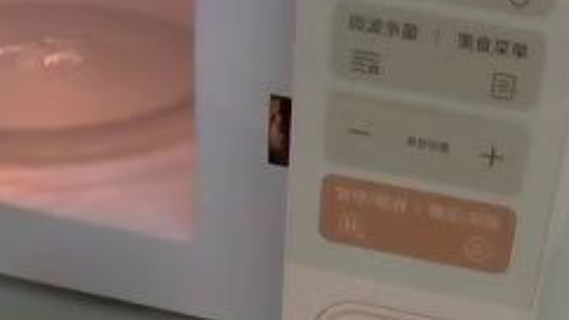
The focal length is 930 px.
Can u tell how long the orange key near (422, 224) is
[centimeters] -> I'd put the orange key near (422, 224) at 5.9 centimeters.
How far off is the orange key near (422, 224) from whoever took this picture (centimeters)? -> Depth: 27.7 centimeters.
